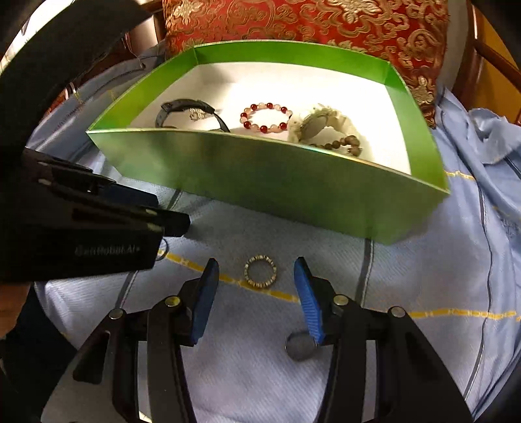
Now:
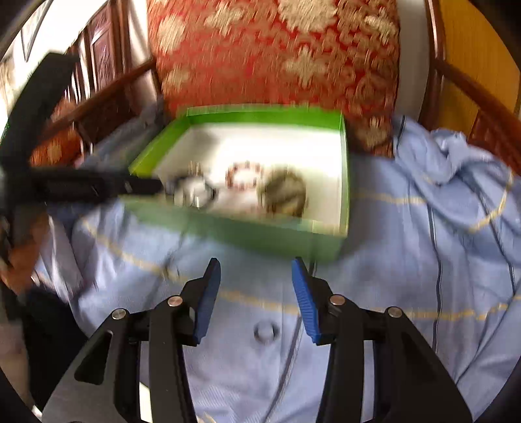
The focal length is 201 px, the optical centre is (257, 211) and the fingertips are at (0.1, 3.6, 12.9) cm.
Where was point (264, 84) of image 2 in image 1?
[299, 13]
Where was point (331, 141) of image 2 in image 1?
[375, 91]
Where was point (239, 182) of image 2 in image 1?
[260, 124]
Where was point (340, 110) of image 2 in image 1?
[387, 58]
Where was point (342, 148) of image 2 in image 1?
[399, 96]
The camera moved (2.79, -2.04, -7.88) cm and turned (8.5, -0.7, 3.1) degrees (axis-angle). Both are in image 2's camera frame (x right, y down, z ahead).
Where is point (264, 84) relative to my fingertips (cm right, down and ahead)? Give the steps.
Same point in image 1: (299, 13)
Lens distortion: too large to triangulate
Depth ≈ 25.4 cm
Right of the camera ≈ 1.0 cm
Down from the camera ≈ -18.8 cm
Offset = (right, down, depth) − fingertips = (1.0, -18.8, 25.4) − (0.1, 3.6, 12.9) = (0.9, -22.4, 12.5) cm
Is that point where the fingertips would close? no
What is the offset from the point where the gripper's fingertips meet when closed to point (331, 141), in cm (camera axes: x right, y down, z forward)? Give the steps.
Same point in image 1: (375, 91)
Lens distortion: too large to triangulate
Depth ≈ 28.6 cm
Right of the camera ≈ 11.7 cm
Down from the camera ≈ -11.1 cm
Offset = (right, down, depth) − fingertips = (11.7, -11.1, 28.6) − (0.1, 3.6, 12.9) = (11.6, -14.7, 15.7) cm
Is that point where the fingertips would close? no
